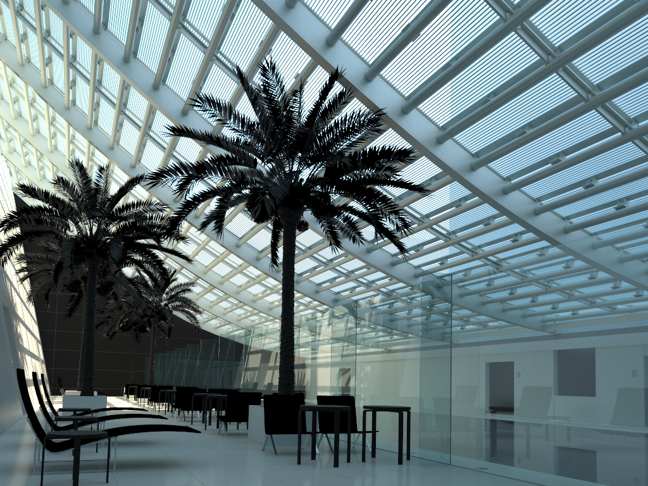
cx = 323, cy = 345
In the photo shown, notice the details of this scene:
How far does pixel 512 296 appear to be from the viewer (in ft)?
21.8

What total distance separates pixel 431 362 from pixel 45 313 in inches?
1361

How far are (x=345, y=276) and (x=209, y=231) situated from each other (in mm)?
5707

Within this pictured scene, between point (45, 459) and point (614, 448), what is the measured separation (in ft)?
21.9

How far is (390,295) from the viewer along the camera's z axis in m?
9.25

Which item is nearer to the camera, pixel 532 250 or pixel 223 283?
pixel 532 250

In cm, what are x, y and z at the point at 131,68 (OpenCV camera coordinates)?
(-517, -743, 1480)

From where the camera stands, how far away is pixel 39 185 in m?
30.2

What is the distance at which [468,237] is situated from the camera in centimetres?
1442

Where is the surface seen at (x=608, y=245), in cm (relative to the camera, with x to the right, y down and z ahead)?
(283, -100, 548)

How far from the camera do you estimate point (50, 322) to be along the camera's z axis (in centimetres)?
3599

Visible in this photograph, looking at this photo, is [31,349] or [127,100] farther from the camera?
[31,349]

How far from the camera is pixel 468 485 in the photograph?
19.7ft

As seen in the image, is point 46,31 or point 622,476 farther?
point 46,31

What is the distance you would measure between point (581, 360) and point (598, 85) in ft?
19.1

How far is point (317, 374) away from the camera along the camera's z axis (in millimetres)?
11795

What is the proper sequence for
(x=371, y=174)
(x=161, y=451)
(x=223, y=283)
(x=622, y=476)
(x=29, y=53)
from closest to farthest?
(x=622, y=476), (x=161, y=451), (x=371, y=174), (x=29, y=53), (x=223, y=283)

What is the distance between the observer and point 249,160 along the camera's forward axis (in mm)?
9947

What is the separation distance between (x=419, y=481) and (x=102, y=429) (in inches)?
319

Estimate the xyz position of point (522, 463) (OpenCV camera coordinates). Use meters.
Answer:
(2.29, 1.36, 6.37)

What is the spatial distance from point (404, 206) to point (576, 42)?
6.00 m

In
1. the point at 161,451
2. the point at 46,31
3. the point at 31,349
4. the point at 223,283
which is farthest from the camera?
the point at 223,283

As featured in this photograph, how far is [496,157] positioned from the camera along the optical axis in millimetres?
11042
